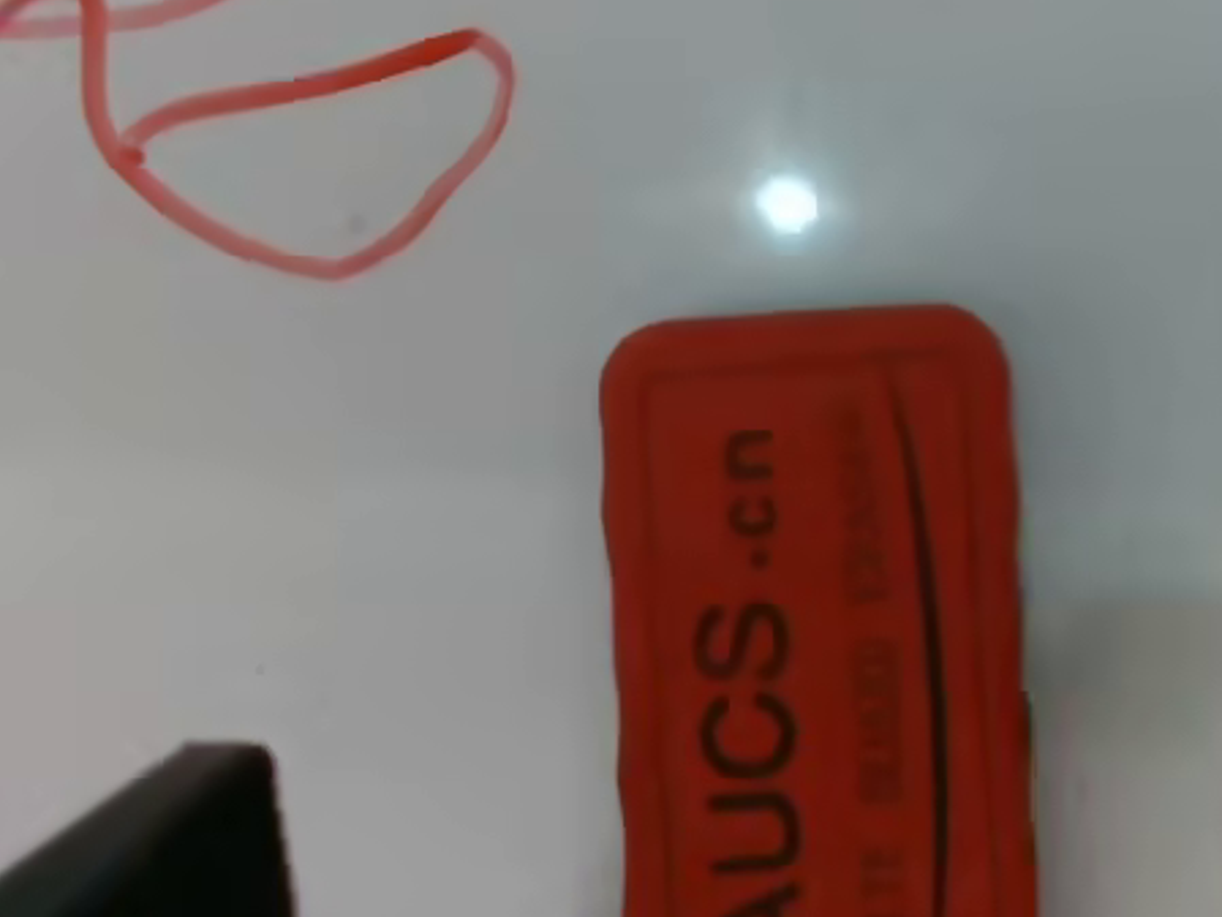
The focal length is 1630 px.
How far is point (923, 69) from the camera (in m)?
0.25
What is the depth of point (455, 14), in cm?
25.2
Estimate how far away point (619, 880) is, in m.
0.25
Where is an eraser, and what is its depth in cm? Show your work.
Location: (809, 466)
Edges: (619, 690), (1019, 670)
Size in pixels = √((1019 - 619)² + (690 - 670)²) = 400 px
True size ≈ 5.5 cm
Distance = focal length · true size / size in pixels = 1630 · 5.5 / 400 = 22.4 cm
